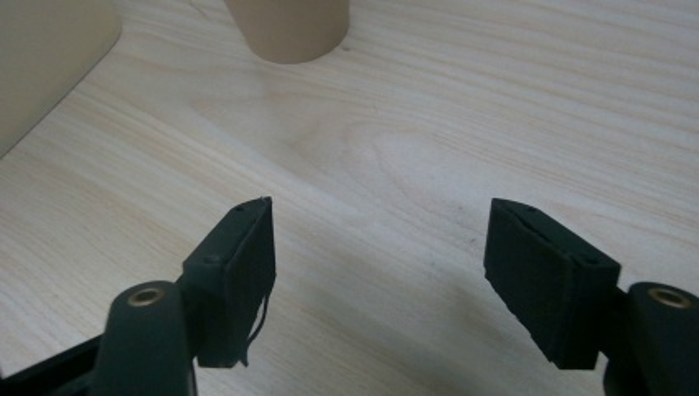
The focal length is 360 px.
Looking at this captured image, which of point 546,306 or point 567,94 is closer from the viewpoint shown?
point 546,306

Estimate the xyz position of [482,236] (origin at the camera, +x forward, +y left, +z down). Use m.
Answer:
(0.123, -0.046, 0.013)

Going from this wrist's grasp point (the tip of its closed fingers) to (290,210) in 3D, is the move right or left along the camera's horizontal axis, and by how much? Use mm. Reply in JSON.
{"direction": "left", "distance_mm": 30}

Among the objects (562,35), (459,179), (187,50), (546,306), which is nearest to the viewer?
(546,306)

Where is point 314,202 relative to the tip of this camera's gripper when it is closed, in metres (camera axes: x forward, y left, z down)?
(0.023, 0.022, -0.005)

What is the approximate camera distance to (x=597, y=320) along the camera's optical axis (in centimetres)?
6.6

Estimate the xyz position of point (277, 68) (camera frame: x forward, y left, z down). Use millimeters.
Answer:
(169, 34, -61)

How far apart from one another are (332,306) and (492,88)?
0.363 ft

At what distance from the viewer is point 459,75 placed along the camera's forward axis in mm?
156

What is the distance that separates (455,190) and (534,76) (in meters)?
0.066

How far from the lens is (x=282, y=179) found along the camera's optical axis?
0.141m

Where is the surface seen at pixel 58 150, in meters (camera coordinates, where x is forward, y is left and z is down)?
(0.159, 0.130, -0.021)

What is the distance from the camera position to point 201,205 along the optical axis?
139 millimetres

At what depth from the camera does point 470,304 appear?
113 mm

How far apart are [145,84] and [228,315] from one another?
152mm

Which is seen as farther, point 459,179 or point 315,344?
point 459,179

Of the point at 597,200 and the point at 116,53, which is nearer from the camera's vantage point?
the point at 597,200

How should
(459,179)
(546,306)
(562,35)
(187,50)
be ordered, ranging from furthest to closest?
(187,50) → (562,35) → (459,179) → (546,306)

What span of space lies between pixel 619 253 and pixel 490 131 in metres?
0.061

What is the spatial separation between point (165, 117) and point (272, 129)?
0.052 m

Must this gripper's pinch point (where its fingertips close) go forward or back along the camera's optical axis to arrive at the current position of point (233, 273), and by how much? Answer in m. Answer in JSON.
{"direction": "back", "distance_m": 0.045}

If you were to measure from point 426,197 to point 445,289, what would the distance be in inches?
1.33

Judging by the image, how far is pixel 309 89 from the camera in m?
0.161

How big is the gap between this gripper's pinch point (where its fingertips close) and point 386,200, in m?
0.021

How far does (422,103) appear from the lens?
15.1 cm

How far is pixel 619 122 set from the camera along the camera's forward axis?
0.138 m

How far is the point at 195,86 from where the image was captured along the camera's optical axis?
169 millimetres
